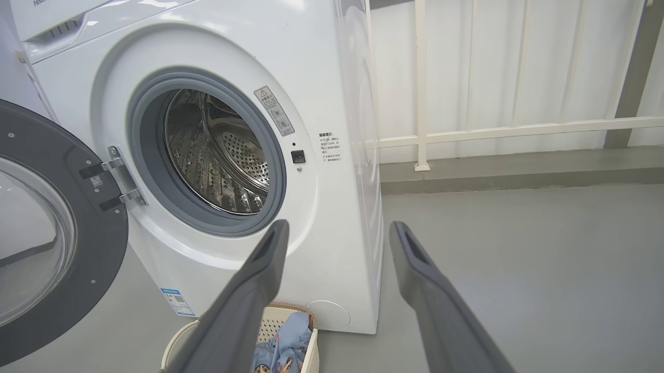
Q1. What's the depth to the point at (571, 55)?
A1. 0.891 m from the camera.

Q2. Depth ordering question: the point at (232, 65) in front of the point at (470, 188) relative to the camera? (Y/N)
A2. Y

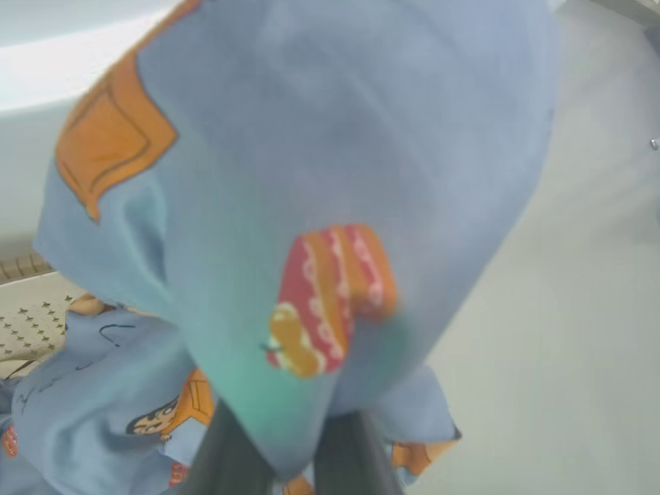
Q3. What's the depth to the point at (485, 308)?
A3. 0.510 m from the camera.

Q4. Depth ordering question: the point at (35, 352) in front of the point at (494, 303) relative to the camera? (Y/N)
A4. Y

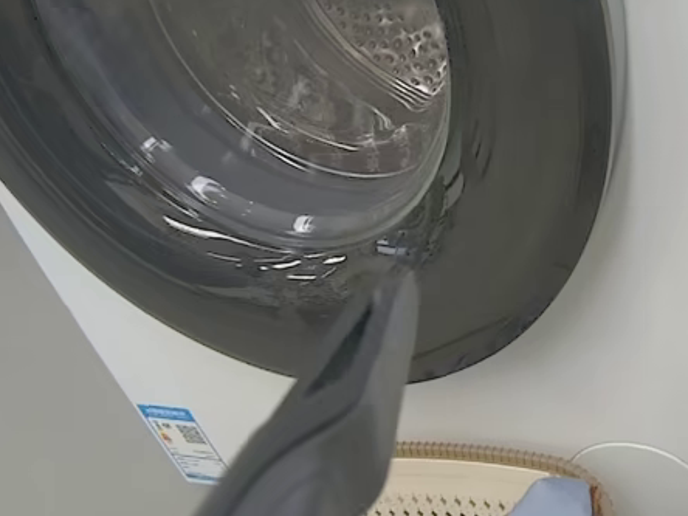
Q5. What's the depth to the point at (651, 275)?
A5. 0.406 m from the camera.

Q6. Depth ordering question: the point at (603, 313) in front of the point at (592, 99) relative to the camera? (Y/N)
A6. N

